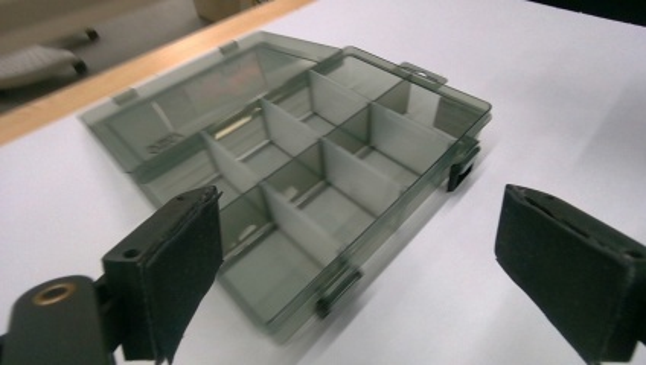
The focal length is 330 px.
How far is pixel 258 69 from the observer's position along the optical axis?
1.078 ft

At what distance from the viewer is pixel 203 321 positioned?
17.5 centimetres

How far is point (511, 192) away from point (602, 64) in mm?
330

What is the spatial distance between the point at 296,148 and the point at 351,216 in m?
0.065

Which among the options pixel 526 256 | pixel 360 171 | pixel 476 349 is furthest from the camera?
pixel 360 171

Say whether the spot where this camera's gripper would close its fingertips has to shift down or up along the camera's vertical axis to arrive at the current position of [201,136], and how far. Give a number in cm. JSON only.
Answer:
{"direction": "up", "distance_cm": 3.8}

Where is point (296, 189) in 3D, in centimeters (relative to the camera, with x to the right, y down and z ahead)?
(-1.7, 0.4, 21.4)

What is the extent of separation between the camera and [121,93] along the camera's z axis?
296 mm

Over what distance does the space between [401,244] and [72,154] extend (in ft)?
0.874

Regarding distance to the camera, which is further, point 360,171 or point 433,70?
point 433,70

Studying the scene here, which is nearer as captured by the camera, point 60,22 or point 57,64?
point 60,22

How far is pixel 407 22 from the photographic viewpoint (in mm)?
390

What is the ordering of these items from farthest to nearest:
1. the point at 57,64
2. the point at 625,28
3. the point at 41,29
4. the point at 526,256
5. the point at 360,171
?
1. the point at 57,64
2. the point at 41,29
3. the point at 625,28
4. the point at 360,171
5. the point at 526,256

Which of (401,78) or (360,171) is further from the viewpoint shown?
(401,78)

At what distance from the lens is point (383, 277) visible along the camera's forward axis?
187 mm

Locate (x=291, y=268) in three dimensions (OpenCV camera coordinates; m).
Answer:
(-0.018, 0.050, 0.192)

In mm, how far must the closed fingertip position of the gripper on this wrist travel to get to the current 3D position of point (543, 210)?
56

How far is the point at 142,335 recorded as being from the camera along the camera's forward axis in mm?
63

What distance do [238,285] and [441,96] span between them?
7.34 inches

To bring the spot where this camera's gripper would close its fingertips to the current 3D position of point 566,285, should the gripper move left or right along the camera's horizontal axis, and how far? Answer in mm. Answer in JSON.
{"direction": "right", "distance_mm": 43}

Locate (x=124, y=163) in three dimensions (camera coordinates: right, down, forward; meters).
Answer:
(-0.151, -0.015, 0.249)

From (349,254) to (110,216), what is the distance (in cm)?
17.1

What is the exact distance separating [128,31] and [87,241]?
78.35 inches

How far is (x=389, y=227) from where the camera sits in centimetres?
18.4

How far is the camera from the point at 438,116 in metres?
0.250

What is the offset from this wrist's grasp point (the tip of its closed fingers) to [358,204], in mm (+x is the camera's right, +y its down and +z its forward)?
(14, 7, 105)

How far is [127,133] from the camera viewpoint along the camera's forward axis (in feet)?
0.904
